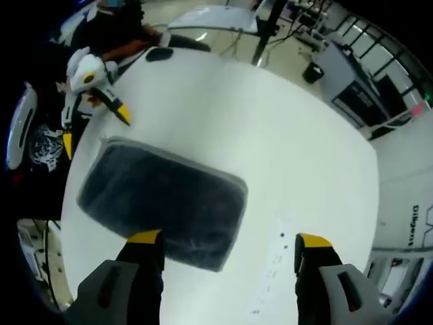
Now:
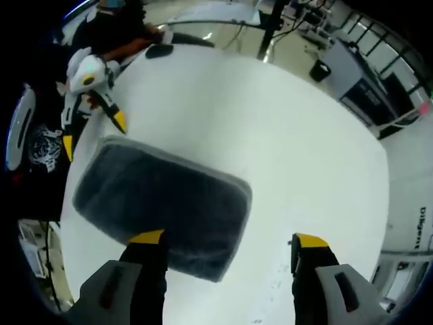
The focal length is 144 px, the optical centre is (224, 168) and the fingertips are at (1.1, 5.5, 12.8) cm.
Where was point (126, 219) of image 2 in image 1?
[131, 216]
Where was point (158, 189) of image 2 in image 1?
[162, 187]
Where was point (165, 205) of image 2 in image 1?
[169, 202]
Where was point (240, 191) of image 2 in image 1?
[237, 189]
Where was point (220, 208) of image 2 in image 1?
[219, 204]
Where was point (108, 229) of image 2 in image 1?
[114, 227]
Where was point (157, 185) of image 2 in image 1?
[161, 183]
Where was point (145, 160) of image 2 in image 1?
[150, 159]
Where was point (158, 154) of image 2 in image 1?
[162, 154]
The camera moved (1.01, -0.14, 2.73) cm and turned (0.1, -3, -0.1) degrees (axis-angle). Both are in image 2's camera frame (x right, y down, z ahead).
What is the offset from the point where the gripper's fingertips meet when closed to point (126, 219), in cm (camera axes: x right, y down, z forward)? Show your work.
Match in image 1: (131, 216)
Lens distortion: too large to triangulate
Estimated depth ≈ 19.1 cm
Right of the camera ≈ -16.8 cm
Down from the camera ≈ 8.7 cm
From the fingertips = (right, down, depth) - fingertips = (-16.8, 8.7, 19.1) - (1.1, 5.5, 12.8) = (-17.9, 3.2, 6.3) cm
Between the fingers? no
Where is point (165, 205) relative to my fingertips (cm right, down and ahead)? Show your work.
Match in image 1: (169, 202)
Lens distortion: too large to triangulate
Estimated depth ≈ 20.7 cm
Right of the camera ≈ -9.3 cm
Down from the camera ≈ 5.8 cm
From the fingertips = (right, down, depth) - fingertips = (-9.3, 5.8, 20.7) - (1.1, 5.5, 12.8) = (-10.4, 0.3, 7.9) cm
Between the fingers? no
